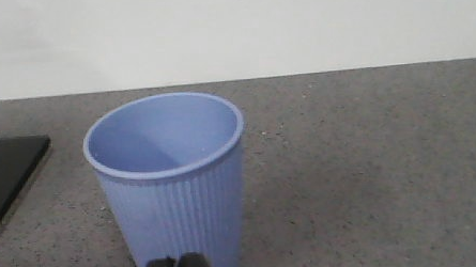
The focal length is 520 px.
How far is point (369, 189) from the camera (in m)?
0.365
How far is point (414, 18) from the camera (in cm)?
49.8
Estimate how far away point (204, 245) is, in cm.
26.3
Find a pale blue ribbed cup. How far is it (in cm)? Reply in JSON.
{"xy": [165, 154], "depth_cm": 31.2}
